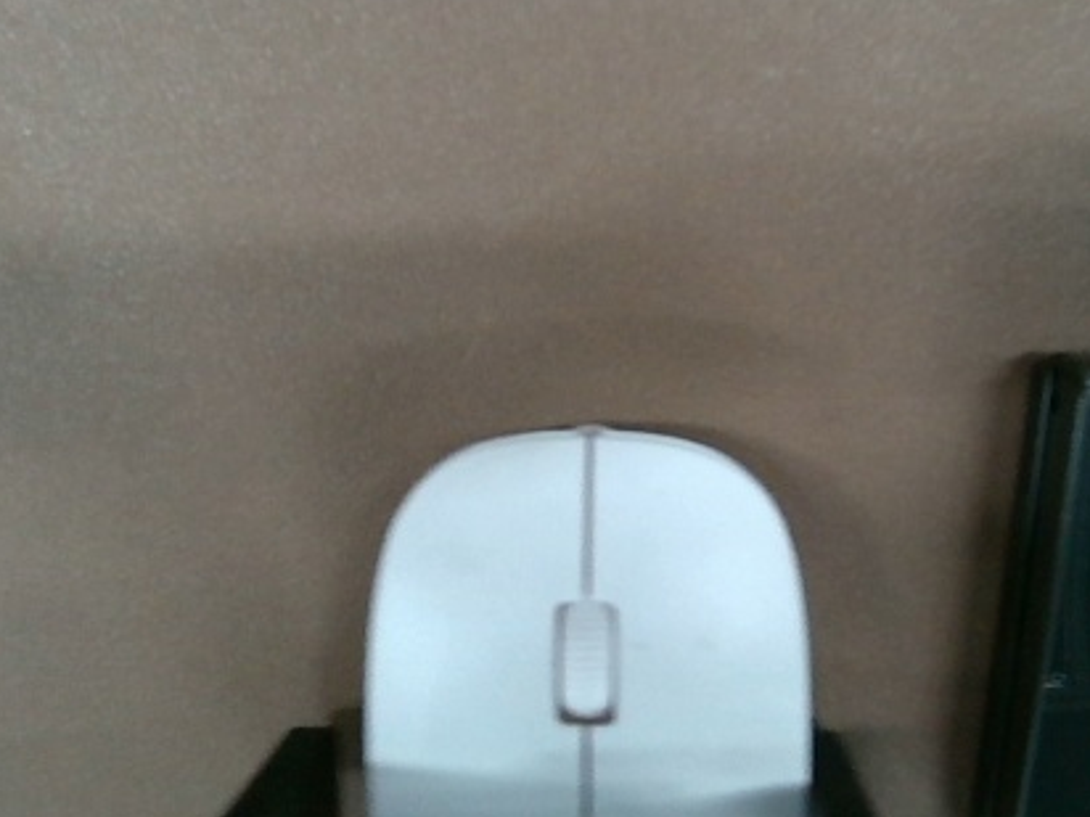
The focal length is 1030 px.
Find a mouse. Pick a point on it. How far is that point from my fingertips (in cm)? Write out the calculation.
Where the fingertips would meet: at (563, 808), depth: about 16.4 cm
Mouse: at (586, 754), depth: about 12.1 cm
Forward = object depth - fingertip depth = 12.1 - 16.4 = -4.3 cm
Right of the fingertips: about 0.5 cm
Down from the fingertips: about -2.3 cm
Total distance = sqrt(forward^2 + right^2 + down^2) = sqrt((-4.3)^2 + 0.5^2 + (-2.3)^2) = 4.9 cm
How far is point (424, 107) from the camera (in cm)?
12.8
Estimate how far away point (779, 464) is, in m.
0.138
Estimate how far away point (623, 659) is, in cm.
12.0
